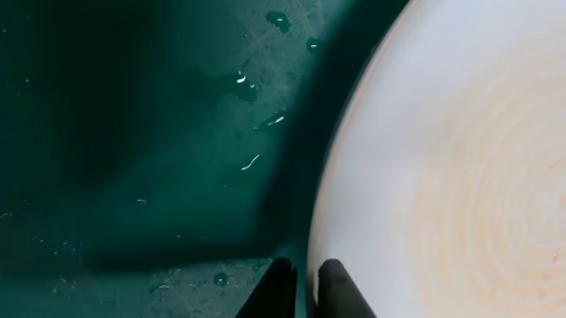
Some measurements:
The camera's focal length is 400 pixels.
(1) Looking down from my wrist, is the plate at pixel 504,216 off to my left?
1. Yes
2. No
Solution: 2
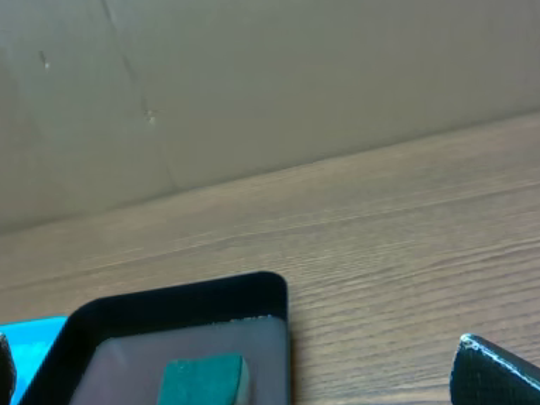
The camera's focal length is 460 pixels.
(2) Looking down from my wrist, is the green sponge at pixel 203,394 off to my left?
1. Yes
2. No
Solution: 1
